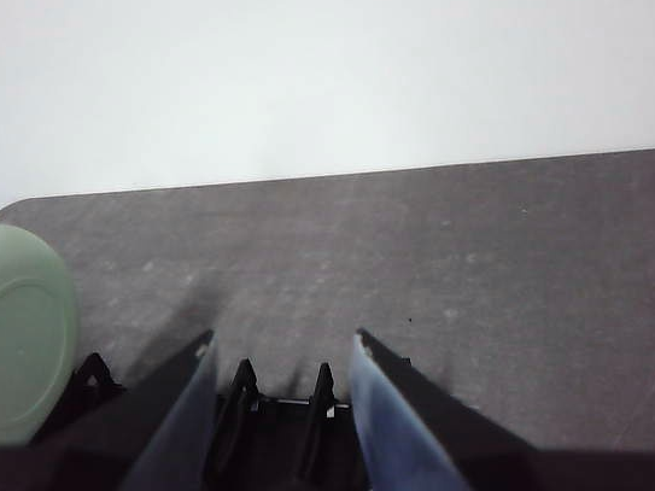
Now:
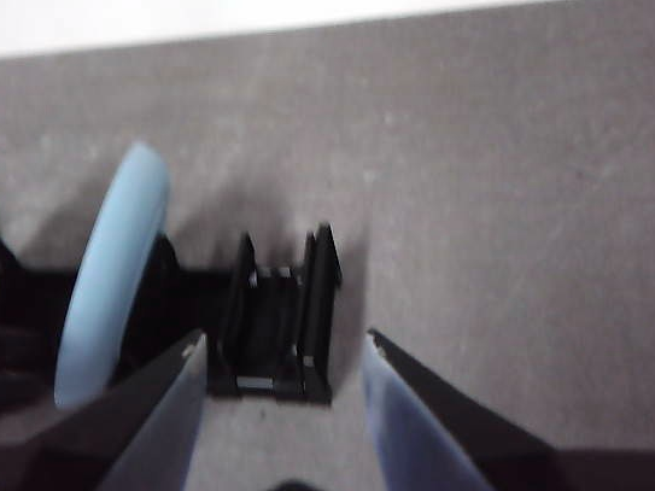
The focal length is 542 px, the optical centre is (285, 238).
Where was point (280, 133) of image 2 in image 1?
[363, 267]
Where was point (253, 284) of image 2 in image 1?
[331, 414]
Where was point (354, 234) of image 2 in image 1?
[435, 372]
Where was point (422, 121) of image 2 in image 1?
[506, 262]
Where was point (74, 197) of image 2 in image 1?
[168, 319]
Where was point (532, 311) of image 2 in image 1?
hidden
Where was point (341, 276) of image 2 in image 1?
hidden
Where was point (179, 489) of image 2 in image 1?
on the gripper
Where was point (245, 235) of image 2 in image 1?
[325, 365]
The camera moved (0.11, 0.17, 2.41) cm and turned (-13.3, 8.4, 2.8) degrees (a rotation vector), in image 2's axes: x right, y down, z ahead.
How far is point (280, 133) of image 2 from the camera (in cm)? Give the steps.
In image 1: (363, 267)
Lens distortion: small
With the camera's turn undone = (363, 267) rotated by (13.3, -8.4, -2.8) degrees = (281, 138)
Parallax in y = 138 - 133 = 5 px, too small to triangulate
Estimated depth ≈ 60.2 cm
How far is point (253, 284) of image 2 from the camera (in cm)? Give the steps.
In image 1: (331, 414)
Lens distortion: small
With the camera's turn undone = (331, 414) rotated by (13.3, -8.4, -2.8) degrees = (256, 282)
Parallax in x = 256 - 253 = 3 px, too small to triangulate
Estimated depth ≈ 47.3 cm
